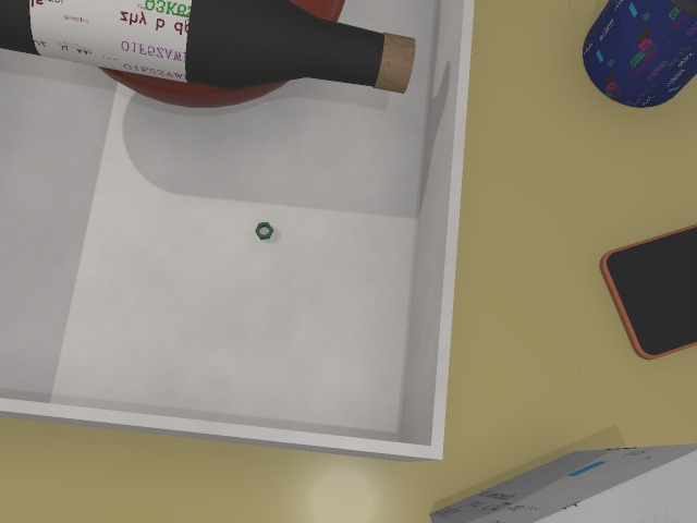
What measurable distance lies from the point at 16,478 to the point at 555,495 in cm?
29.7

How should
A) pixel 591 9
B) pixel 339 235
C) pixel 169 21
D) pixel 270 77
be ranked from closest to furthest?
1. pixel 169 21
2. pixel 270 77
3. pixel 339 235
4. pixel 591 9

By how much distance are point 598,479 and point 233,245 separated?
0.253 meters

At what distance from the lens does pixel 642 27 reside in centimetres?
44.2

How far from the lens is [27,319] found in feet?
1.470

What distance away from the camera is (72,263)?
459mm

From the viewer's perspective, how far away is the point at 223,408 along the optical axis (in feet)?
1.447

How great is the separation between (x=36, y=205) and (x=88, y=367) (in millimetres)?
108

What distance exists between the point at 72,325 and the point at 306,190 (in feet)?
0.539

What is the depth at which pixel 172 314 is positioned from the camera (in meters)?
0.454

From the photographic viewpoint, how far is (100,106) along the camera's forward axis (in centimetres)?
48.7

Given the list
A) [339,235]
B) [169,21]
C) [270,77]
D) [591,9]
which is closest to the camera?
[169,21]

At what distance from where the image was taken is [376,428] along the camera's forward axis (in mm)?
443

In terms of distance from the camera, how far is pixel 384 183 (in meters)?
0.484

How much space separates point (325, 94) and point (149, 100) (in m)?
0.115

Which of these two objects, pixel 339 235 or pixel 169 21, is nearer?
pixel 169 21

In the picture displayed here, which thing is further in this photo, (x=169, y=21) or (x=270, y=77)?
(x=270, y=77)

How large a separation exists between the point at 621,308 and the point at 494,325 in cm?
7.9

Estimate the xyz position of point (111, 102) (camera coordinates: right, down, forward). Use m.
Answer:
(-0.154, -0.103, 0.488)

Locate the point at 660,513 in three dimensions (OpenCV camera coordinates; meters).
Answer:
(0.119, 0.096, 0.287)

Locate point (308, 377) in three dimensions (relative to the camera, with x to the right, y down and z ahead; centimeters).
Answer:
(-2.4, 6.9, 44.9)

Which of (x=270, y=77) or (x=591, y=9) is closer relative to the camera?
(x=270, y=77)

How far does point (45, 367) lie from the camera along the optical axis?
1.448 ft
